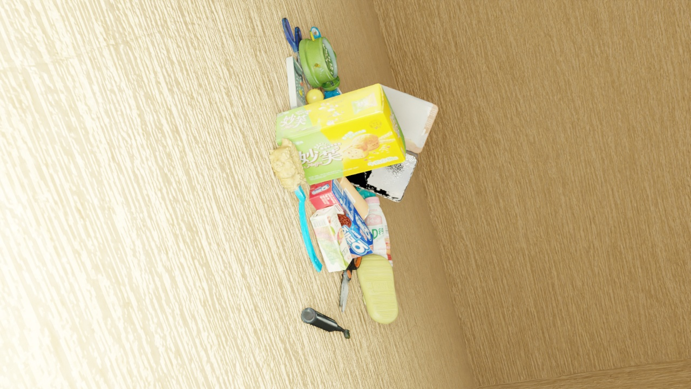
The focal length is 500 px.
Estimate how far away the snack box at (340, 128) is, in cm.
93.7
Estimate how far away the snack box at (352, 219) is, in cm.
106.2
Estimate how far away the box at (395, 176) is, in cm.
125.4
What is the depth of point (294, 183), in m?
0.87
